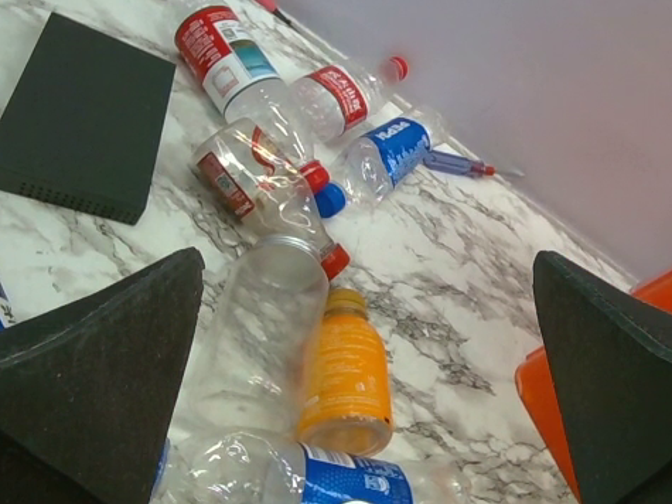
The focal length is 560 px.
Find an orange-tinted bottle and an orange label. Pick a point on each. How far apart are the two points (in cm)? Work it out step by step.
Orange-tinted bottle: at (348, 419), depth ≈ 35.3 cm
Orange label: at (348, 377), depth ≈ 36.9 cm
Gap across the image ≈ 2.2 cm
Depth gap = 36.9 − 35.3 = 1.6 cm
Straight-line distance = √(gap across the image² + depth gap²) = √(2.2² + 1.6²) = 2.7 cm
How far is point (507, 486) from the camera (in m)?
0.478
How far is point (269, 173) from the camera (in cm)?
44.2
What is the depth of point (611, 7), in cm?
63.7
